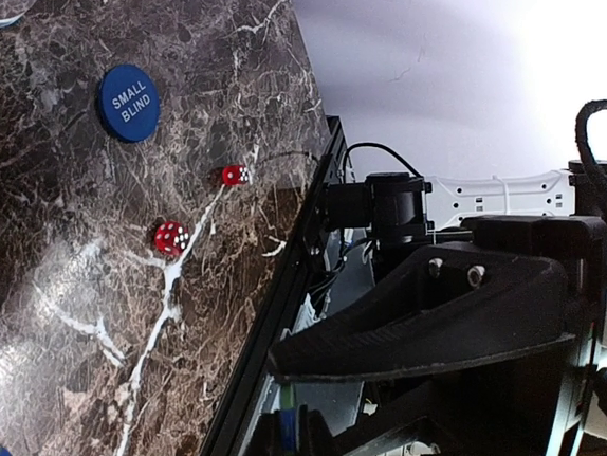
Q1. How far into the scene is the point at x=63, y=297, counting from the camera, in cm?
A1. About 14.8 cm.

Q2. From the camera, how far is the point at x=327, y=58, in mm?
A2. I'd estimate 558 mm.

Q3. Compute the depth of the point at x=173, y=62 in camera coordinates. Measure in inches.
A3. It's roughly 9.1 in from the lens.

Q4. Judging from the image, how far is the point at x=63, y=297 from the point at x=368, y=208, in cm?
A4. They're about 38.1 cm apart.

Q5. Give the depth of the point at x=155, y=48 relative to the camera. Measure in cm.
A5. Around 21.1 cm.

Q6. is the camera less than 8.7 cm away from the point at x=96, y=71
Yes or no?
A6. No

